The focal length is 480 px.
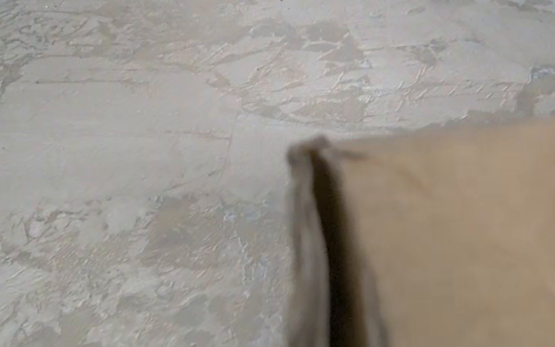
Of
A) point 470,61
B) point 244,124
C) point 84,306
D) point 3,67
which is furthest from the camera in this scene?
point 3,67

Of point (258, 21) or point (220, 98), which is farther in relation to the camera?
point (258, 21)

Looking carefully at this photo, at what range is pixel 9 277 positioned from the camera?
0.223 metres

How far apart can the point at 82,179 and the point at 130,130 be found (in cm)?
3.8

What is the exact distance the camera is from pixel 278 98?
290mm

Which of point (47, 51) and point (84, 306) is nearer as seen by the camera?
point (84, 306)

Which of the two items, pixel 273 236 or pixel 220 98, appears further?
pixel 220 98

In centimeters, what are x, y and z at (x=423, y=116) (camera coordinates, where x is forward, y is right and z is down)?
(27.3, 8.4, -3.0)

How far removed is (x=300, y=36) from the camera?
330 mm

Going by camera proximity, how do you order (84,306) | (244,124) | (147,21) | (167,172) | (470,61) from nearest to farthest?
(84,306) < (167,172) < (244,124) < (470,61) < (147,21)

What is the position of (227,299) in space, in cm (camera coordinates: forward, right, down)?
(20.8, -2.1, 5.1)

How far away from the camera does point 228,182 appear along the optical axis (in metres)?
0.250

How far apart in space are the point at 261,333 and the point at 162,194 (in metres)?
0.089

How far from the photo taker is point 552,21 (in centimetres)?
32.7

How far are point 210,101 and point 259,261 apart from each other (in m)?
0.110

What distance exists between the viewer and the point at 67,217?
242mm

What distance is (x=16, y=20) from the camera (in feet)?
1.182

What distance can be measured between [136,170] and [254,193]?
64 mm

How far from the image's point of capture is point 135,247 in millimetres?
228

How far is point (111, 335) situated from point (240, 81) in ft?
0.525

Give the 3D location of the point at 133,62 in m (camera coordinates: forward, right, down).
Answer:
(0.321, -0.091, -0.065)

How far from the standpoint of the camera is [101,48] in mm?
332
